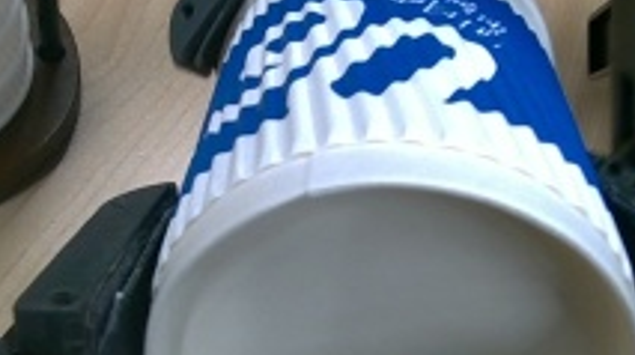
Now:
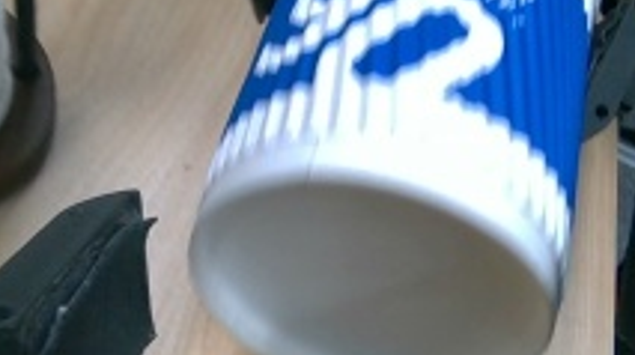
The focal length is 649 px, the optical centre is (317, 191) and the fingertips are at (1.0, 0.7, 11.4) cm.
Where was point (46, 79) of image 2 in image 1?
[70, 59]
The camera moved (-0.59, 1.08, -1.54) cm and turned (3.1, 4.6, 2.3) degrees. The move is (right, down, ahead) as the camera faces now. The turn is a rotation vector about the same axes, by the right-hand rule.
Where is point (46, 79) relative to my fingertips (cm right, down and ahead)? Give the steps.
Match in image 1: (70, 59)
Lens distortion: small
Without the rotation = (70, 59) rotated by (-3.1, -4.6, -2.3) degrees = (6, 103)
Parallax in x = 6 - 46 = -40 px
Pixels from centre = 6 - 317 = -311 px
Depth = (focal length · move right - pixels from centre · move ahead) / parallax = (649 · (-0.59) - (-311) · (-1.54)) / (-40) = (-382.91 - 478.94) / (-40) = -861.85 / (-40) = 21.5 cm
Right of the camera = (x - centre x) · depth / focal length = (46 - 317) · 21.5 / 649 = -9.0 cm
Down from the camera = (y - centre y) · depth / focal length = (79 - 191) · 21.5 / 649 = -3.7 cm
Offset = (right, down, depth) - fingertips = (-9.0, -3.7, 21.5) - (1.0, 0.7, 11.4) = (-10.0, -4.4, 10.1) cm
Would the fingertips close on that exact spot? no
